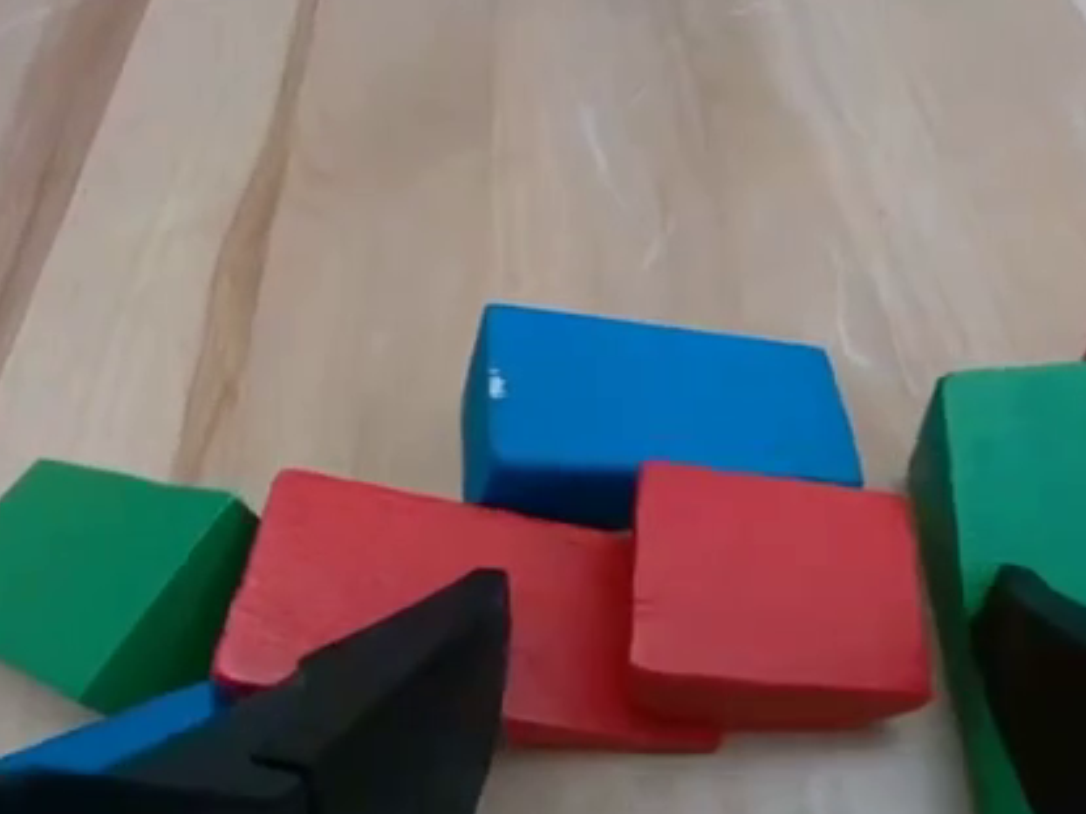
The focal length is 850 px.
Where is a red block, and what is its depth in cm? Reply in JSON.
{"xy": [775, 595], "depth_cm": 10.5}
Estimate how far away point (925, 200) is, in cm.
17.1
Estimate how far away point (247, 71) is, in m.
0.207
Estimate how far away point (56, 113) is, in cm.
20.2
